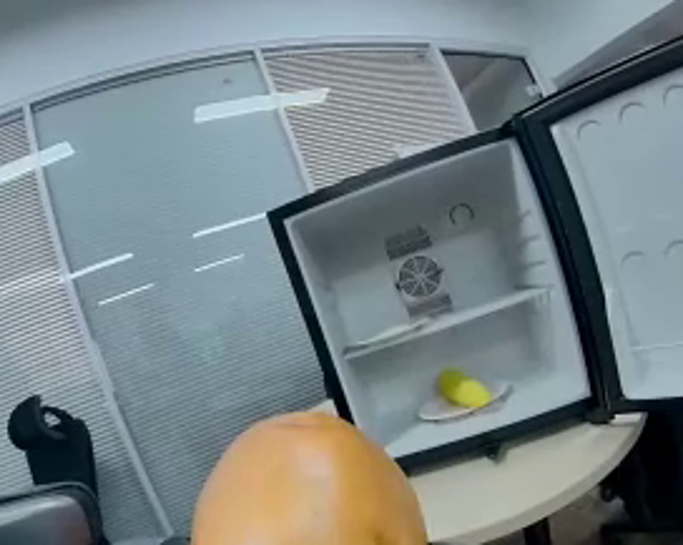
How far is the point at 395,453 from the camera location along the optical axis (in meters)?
0.560

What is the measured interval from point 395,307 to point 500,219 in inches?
10.33

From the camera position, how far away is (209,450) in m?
1.343

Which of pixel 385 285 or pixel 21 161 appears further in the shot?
pixel 21 161

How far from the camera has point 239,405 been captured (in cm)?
143.3

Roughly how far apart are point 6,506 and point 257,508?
7.8 centimetres

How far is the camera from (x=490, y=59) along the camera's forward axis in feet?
8.500

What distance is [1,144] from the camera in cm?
134.2

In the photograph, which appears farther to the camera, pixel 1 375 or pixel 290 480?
pixel 1 375

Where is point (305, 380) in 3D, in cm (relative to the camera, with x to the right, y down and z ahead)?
(-15.3, 45.5, 155.5)

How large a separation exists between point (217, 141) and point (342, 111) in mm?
679

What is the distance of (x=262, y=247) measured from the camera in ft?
5.372

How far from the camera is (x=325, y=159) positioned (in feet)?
6.184

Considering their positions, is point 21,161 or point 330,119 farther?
point 330,119

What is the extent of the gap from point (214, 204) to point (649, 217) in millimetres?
1520

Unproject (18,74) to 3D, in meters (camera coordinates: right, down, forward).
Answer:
(-1.479, -1.043, 1.427)

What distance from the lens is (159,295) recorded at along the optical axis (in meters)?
1.434

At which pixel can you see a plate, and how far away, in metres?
(450, 413), 0.601 metres

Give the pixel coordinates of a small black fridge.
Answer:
(468,330)
